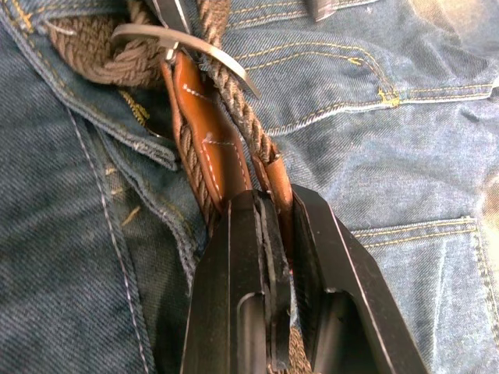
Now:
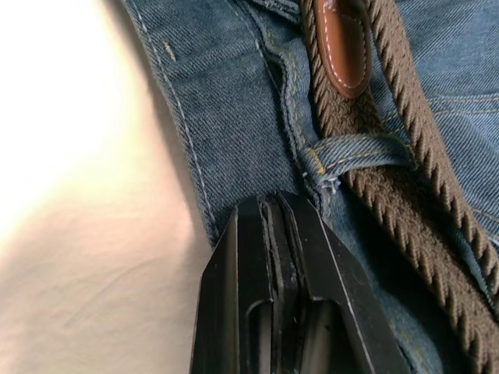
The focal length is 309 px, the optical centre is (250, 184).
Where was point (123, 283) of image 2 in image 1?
out of view
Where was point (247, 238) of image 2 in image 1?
on the gripper
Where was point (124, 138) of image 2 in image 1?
out of view
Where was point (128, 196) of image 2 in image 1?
out of view
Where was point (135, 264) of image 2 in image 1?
out of view
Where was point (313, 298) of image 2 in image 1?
on the gripper
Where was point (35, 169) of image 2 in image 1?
out of view
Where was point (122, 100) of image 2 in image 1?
out of view
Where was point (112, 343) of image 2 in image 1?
out of view
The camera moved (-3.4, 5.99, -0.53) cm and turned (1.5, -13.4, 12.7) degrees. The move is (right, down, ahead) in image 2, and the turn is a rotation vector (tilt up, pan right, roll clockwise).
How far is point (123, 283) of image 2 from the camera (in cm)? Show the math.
Same point in image 1: out of view, so can't triangulate
Estimated depth ≈ 8.9 cm
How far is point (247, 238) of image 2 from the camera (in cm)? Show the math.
Same point in image 1: it moves with the camera, so can't triangulate
Estimated depth ≈ 6.9 cm
